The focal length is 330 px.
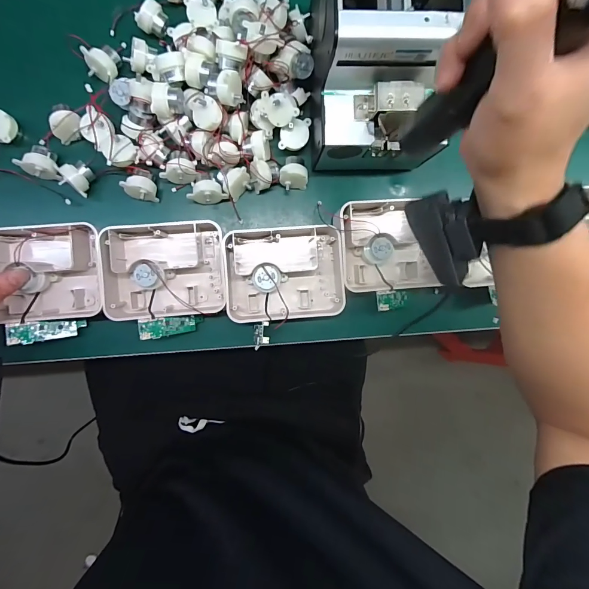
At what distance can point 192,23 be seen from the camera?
1.127ft

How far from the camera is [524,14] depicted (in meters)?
0.132

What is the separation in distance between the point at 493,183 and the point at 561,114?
0.154 feet

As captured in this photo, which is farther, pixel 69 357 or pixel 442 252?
pixel 69 357

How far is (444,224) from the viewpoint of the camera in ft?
0.772

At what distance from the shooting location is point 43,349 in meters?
0.355

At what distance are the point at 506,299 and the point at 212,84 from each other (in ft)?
1.092

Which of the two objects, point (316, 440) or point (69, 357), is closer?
point (69, 357)

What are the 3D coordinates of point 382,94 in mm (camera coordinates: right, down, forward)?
(79, -180, 290)

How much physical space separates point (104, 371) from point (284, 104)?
0.490m

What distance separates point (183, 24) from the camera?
34.3 centimetres

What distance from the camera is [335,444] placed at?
478 mm

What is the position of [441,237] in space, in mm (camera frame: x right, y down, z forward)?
(106, -42, 243)

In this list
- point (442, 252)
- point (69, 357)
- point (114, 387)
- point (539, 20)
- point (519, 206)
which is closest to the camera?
point (539, 20)

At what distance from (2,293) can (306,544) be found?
1.155 ft

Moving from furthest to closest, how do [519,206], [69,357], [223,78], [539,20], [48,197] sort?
[48,197] > [69,357] > [223,78] > [519,206] > [539,20]

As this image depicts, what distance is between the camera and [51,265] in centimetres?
36.6

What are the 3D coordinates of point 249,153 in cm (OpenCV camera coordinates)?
(-5.2, -15.9, 36.3)

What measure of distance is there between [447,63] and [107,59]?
351 millimetres

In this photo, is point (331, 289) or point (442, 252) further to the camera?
point (331, 289)

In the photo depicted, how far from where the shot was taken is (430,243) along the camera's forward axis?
254 mm

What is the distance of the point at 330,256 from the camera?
394 millimetres

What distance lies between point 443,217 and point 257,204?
0.223 metres
